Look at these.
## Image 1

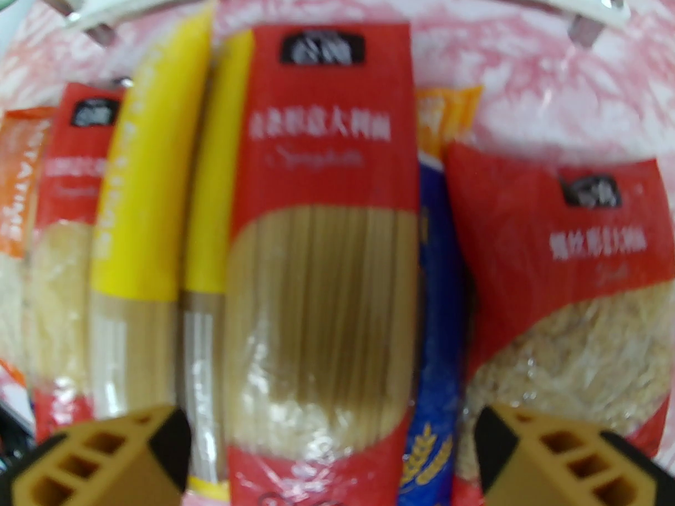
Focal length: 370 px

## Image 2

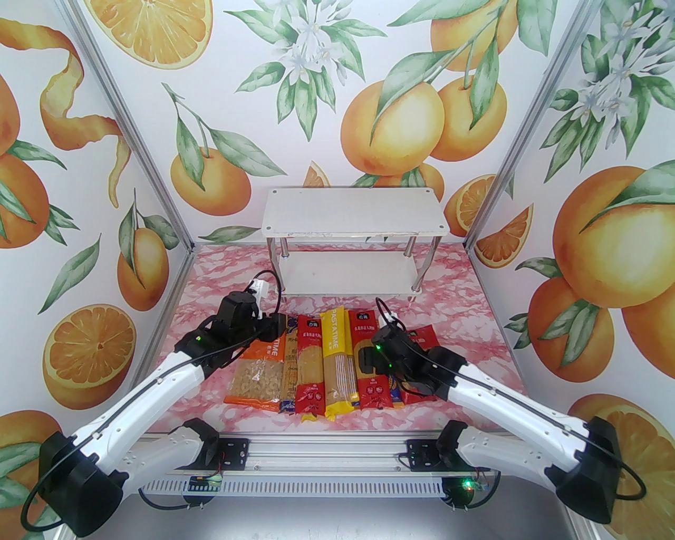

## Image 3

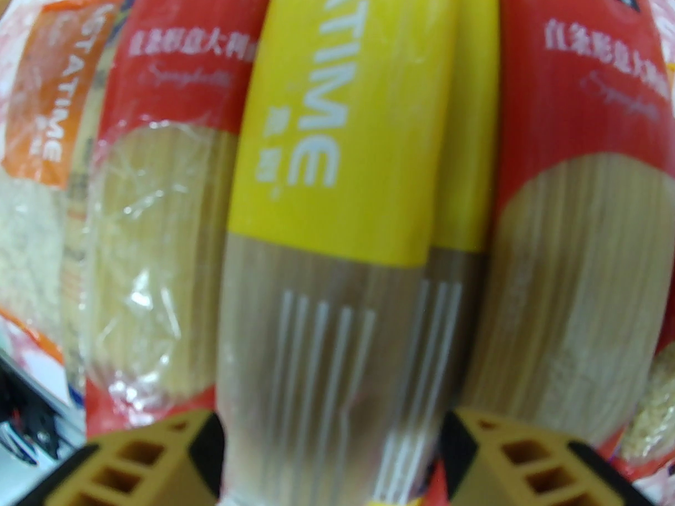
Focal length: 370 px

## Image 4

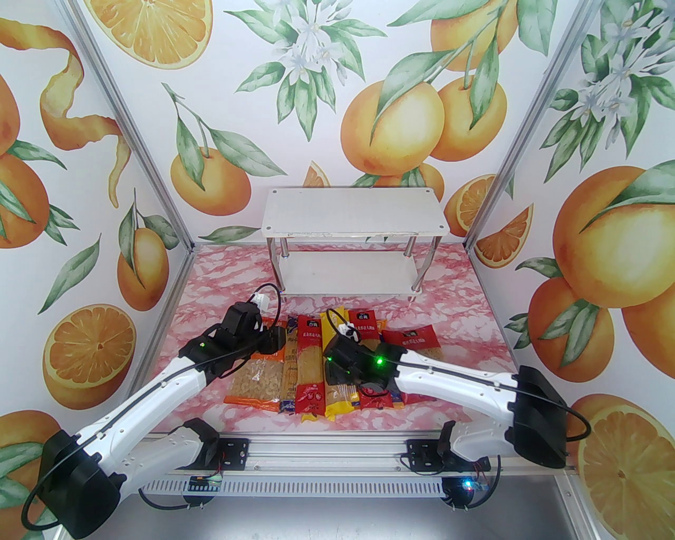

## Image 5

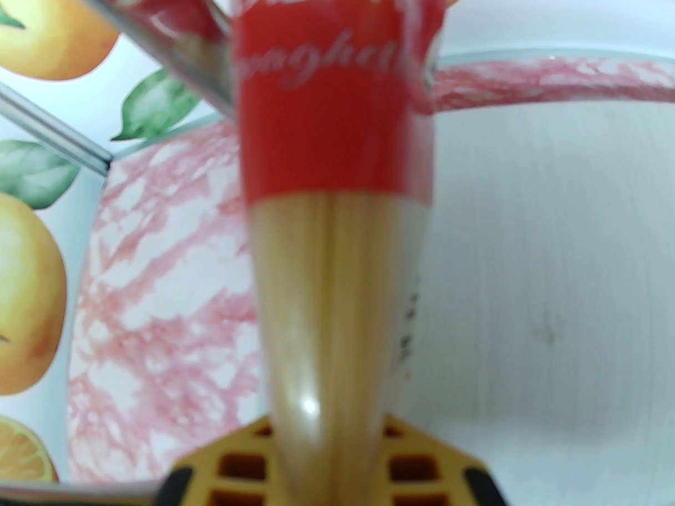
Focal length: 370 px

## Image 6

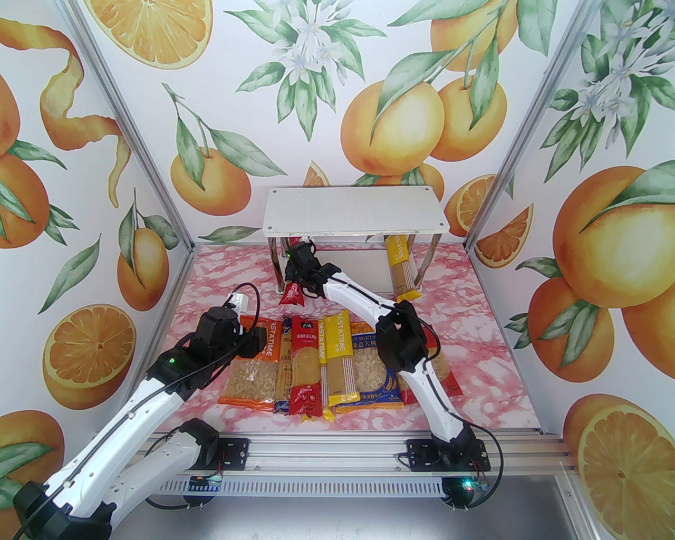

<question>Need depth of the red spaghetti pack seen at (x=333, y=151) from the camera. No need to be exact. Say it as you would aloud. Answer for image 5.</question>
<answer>Five centimetres.</answer>
